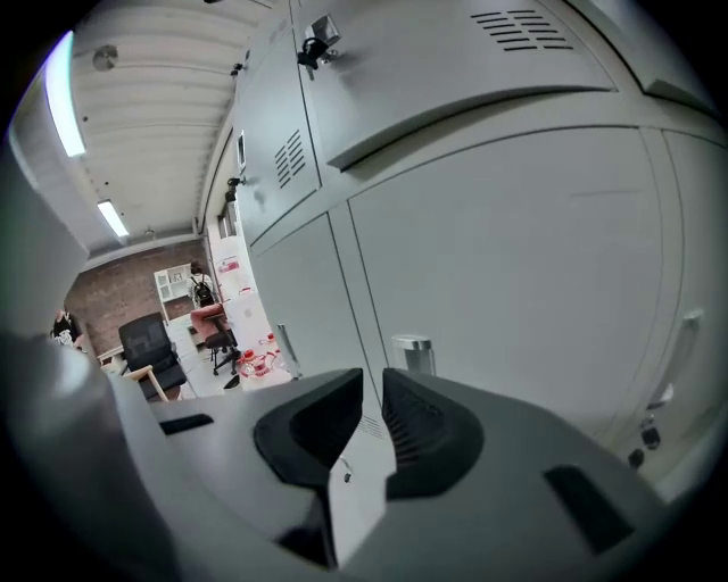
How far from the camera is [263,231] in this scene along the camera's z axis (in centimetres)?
27.5

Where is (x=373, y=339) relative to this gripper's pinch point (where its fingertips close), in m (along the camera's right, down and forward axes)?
(0.014, 0.007, 0.084)

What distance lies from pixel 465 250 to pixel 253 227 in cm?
36.4

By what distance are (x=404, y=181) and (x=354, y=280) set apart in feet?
0.350

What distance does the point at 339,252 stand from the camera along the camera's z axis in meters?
0.183

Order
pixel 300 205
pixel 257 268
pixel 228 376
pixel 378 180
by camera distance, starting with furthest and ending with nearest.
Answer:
pixel 228 376 > pixel 257 268 > pixel 300 205 > pixel 378 180

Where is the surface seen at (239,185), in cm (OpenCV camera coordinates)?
(-29.0, -22.8, 30.1)

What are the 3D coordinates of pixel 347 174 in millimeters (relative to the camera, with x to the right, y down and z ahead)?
(-20, -110, 150)

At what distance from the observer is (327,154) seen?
14.0 centimetres

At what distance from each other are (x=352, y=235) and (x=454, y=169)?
0.107 meters

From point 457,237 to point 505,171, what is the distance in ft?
0.189

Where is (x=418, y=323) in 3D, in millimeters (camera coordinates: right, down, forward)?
(46, 34, 153)

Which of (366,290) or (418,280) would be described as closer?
(418,280)

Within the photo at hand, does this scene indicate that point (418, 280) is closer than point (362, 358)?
Yes

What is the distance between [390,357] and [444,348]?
64 millimetres

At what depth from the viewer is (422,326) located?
151mm

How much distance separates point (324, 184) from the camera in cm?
16.9

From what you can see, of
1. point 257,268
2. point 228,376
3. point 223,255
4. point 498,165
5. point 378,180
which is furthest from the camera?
point 228,376

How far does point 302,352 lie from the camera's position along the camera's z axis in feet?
1.031

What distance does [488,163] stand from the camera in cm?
8.7

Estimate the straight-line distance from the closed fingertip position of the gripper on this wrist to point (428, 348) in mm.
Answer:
79

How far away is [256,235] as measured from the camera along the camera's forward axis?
296 millimetres

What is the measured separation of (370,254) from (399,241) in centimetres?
3.3

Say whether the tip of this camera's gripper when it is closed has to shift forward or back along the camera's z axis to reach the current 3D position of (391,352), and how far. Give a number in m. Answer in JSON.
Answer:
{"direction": "forward", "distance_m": 0.074}

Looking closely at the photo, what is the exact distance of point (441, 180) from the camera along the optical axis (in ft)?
0.355

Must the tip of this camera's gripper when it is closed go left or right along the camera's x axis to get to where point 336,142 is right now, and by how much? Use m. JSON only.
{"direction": "left", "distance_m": 0.023}
